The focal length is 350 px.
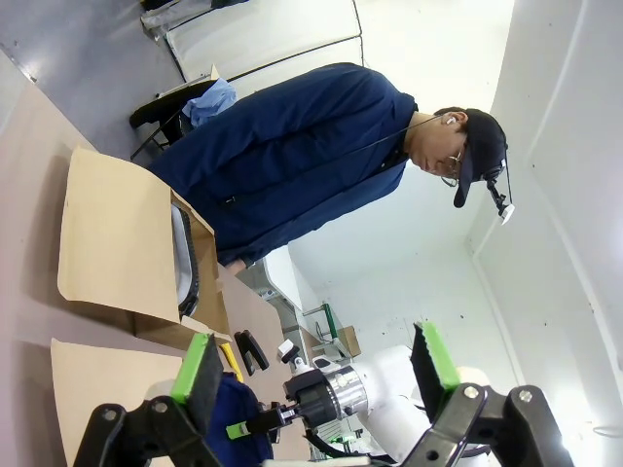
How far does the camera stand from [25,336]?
0.273m

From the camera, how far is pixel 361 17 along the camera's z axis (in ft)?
7.885

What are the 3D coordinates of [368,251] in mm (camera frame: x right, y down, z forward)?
(628, 141, 3844)

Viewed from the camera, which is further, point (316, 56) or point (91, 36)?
point (316, 56)

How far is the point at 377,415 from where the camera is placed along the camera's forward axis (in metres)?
0.542

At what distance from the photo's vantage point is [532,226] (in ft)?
8.068

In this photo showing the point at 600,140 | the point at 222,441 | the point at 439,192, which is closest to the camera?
the point at 222,441

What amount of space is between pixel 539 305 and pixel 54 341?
3.108 m

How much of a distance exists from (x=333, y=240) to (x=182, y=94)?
2191 millimetres

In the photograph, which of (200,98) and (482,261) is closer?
(200,98)

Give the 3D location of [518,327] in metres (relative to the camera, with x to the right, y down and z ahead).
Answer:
(1.968, 0.844, 2.887)

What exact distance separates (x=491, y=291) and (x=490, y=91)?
2.060 m

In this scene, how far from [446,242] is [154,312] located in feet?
12.750

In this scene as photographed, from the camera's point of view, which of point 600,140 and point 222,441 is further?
point 600,140

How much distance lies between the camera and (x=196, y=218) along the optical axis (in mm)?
679

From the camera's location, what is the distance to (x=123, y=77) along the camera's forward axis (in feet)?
6.113

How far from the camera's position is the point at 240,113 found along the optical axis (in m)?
0.717

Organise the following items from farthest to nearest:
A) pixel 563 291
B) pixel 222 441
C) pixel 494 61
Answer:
1. pixel 494 61
2. pixel 563 291
3. pixel 222 441

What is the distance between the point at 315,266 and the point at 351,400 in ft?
11.145

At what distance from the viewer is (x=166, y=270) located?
0.472 m

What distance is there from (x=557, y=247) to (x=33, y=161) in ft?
9.229

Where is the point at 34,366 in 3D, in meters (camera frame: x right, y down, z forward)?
(-0.290, 0.134, 0.270)

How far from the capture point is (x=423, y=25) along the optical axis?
2.422m
